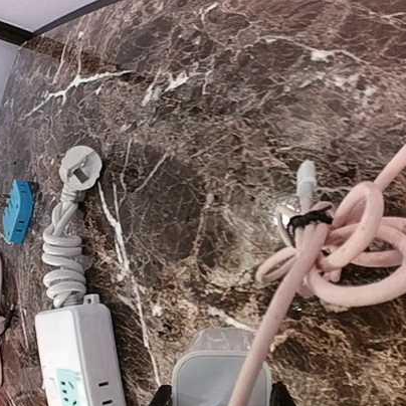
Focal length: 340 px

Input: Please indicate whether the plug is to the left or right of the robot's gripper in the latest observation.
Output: left
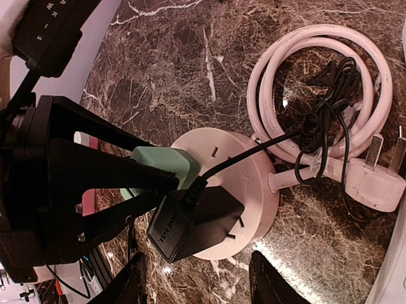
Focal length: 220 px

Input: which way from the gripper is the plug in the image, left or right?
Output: right
